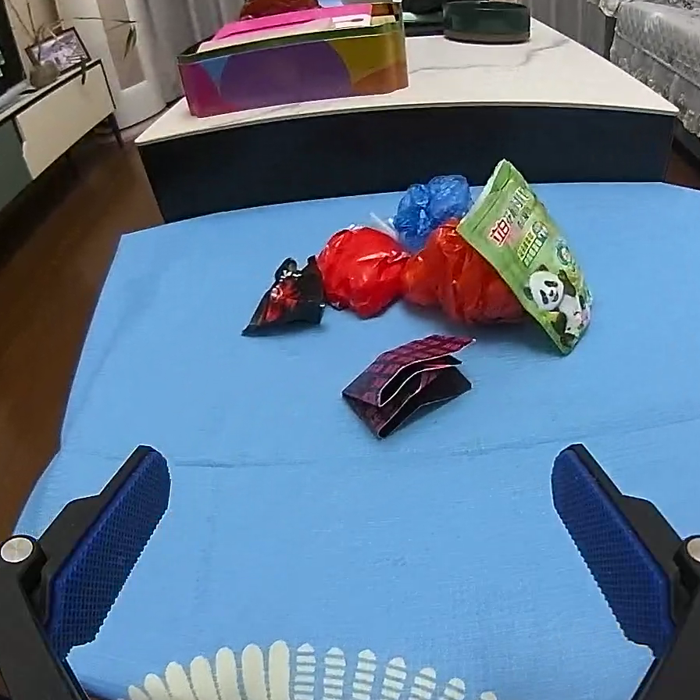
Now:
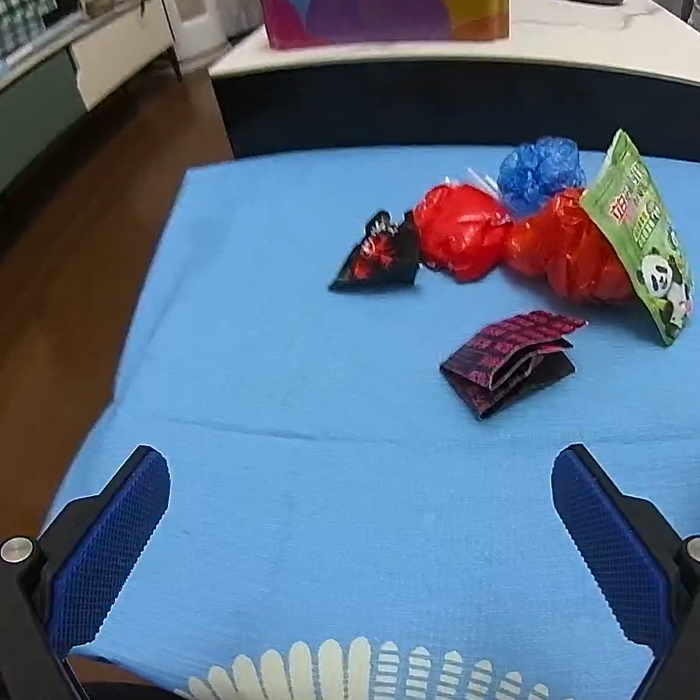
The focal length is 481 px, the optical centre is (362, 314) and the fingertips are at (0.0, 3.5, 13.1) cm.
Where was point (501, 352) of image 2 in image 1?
[390, 373]
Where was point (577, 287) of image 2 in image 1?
[465, 308]
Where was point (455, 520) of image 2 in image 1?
[362, 528]
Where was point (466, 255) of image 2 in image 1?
[365, 292]
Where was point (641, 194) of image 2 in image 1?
[525, 217]
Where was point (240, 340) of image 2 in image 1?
[165, 384]
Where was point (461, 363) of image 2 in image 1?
[358, 388]
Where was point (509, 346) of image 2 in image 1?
[397, 366]
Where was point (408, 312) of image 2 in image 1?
[315, 348]
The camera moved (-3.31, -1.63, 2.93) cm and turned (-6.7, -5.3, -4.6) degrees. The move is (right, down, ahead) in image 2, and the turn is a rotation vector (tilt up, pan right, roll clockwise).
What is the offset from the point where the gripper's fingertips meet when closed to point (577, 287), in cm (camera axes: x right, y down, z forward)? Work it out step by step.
Same point in image 1: (465, 308)
Lens distortion: too large to triangulate
Depth by eye: about 27.4 cm
Right of the camera: about 13.2 cm
Down from the camera: about -1.6 cm
Offset = (right, down, depth) - fingertips = (13.2, -1.6, 27.4) - (0.0, 3.5, 13.1) = (13.2, -5.1, 14.3) cm
Is that point where the fingertips would close? no
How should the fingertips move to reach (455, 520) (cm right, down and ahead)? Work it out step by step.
Same point in image 1: (362, 528)
Lens distortion: too large to triangulate
Depth by eye: about 22.3 cm
Right of the camera: about 4.7 cm
Down from the camera: about 10.4 cm
Offset = (right, down, depth) - fingertips = (4.7, 10.4, 22.3) - (0.0, 3.5, 13.1) = (4.7, 6.9, 9.2) cm
Is that point where the fingertips would close? no
